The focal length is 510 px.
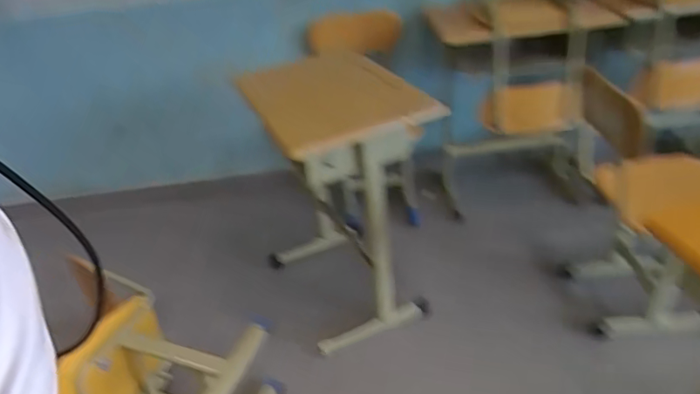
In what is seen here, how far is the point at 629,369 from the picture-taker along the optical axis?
1590 millimetres

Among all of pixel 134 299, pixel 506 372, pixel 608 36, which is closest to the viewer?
pixel 134 299

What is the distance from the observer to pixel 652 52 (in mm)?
2066

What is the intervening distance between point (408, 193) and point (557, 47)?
2.629 feet

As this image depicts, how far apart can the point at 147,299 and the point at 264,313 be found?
411mm

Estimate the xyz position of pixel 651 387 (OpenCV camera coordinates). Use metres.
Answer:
(0.788, 0.498, 1.341)

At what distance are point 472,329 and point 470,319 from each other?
0.037 m

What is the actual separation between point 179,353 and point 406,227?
41.10 inches

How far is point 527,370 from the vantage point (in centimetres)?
163.1

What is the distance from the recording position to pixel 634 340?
152.5 centimetres

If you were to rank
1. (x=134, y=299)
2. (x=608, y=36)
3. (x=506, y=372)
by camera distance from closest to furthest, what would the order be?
(x=134, y=299) → (x=506, y=372) → (x=608, y=36)

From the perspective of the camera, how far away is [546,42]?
5.986ft

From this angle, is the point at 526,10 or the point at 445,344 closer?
the point at 526,10

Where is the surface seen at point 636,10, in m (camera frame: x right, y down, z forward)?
(0.988, -0.644, 1.774)

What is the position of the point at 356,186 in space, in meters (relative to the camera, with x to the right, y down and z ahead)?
(0.027, -0.043, 2.010)

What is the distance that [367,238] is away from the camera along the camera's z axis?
5.279ft

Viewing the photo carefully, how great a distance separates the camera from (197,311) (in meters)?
1.786

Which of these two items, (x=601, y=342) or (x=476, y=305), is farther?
(x=476, y=305)

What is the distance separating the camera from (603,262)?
180.3cm

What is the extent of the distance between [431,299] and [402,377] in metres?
0.296

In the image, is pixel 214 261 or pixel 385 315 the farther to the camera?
pixel 214 261

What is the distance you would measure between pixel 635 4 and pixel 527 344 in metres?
1.198

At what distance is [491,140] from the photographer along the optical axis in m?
2.077
